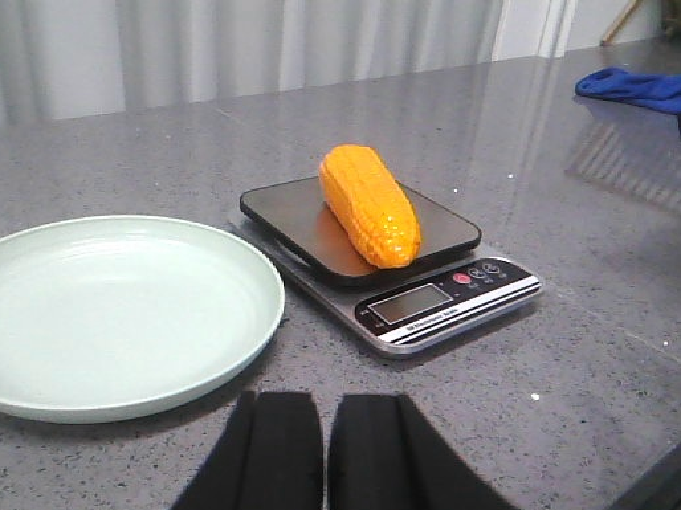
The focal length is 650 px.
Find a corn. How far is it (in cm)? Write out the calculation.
Pixel: (367, 204)
Edge pixels: (340, 225), (401, 187)
Apparent size = √((401 - 340)² + (225 - 187)²) = 72 px
True size ≈ 4.7 cm
Depth = focal length × true size / apparent size = 650 × 4.7 / 72 = 42.4 cm
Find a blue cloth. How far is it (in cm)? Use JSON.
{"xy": [659, 89], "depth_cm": 94.8}
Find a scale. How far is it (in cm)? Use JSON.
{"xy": [433, 302], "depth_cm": 41.1}
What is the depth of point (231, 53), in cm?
78.7
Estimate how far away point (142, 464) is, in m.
0.305
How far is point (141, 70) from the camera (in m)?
0.737
